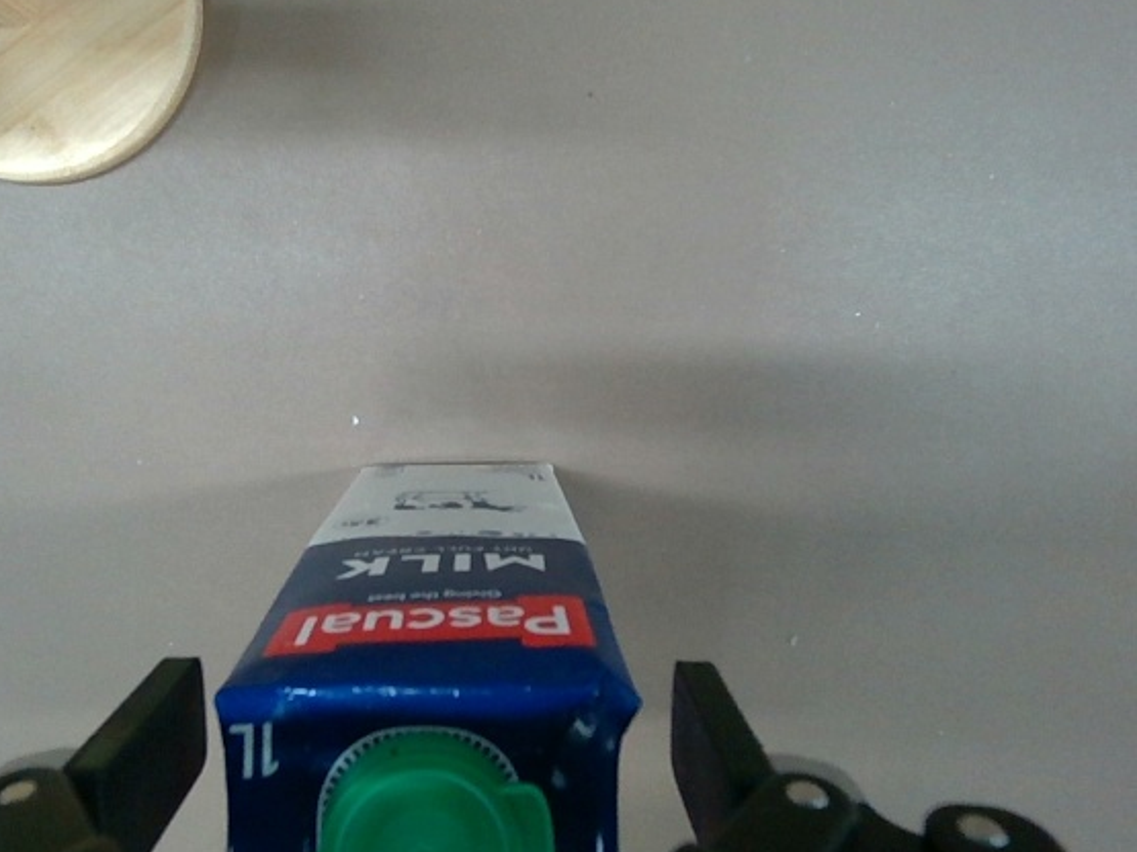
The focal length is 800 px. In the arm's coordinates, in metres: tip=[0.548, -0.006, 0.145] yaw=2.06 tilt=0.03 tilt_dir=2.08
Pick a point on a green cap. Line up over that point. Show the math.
Green cap: at (425, 810)
Spot straight below the gripper: (438, 708)
Offset right in the image ≈ 0.000 m
Offset up in the image ≈ 0.008 m (as if seen from straight overhead; perspective puts the point's pixel below the landing spot)
Image right, in the arm's axes = (cos(yaw), sin(yaw)) = (cos(2.06), sin(2.06)) = (-0.470, 0.883)
Image up, in the arm's axes = (-sin(yaw), cos(yaw)) = (-0.883, -0.470)
Move = offset right × image right + offset up × image up = 0.000 × (-0.470, 0.883) + 0.008 × (-0.883, -0.470) = (-0.007, -0.004) m
Target = tip + move = (0.548, -0.006) + (-0.007, -0.004) = (0.541, -0.010) m
Length of the move = √((-0.007)² + (-0.004)²) = 0.008 m
Lined up already (within 0.02 m)? 0.008 < 0.02, so yes
